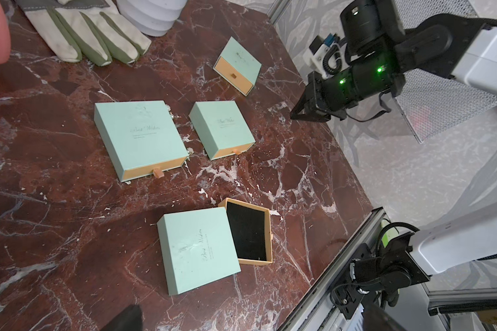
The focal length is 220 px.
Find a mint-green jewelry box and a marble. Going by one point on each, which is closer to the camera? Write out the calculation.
Mint-green jewelry box: at (195, 233), depth ≈ 29.5 cm
Marble: at (50, 256), depth ≈ 23.3 cm
Comparison: 23.3 < 29.5
Answer: marble
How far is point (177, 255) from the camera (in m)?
0.272
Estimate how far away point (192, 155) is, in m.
0.380
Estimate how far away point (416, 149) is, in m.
0.635
